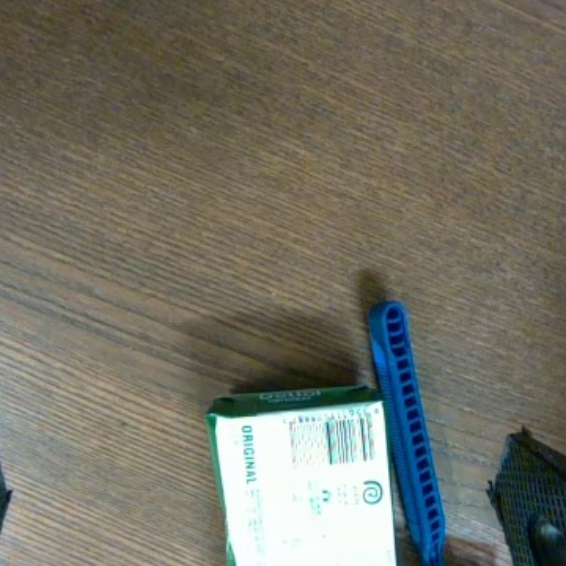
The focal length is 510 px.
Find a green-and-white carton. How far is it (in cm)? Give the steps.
Location: (301, 458)
Endpoints: (217, 486), (389, 473)
Span in pixels = √((389 − 217)² + (486 − 473)²) = 172 px
Physical span ≈ 5.3 cm
Depth = focal length × physical span / span in pixels = 510 × 5.3 / 172 = 15.7 cm
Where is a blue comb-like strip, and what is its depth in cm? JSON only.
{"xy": [387, 315], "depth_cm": 17.5}
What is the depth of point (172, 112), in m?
0.180
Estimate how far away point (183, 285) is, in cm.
18.1
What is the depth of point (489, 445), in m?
0.183
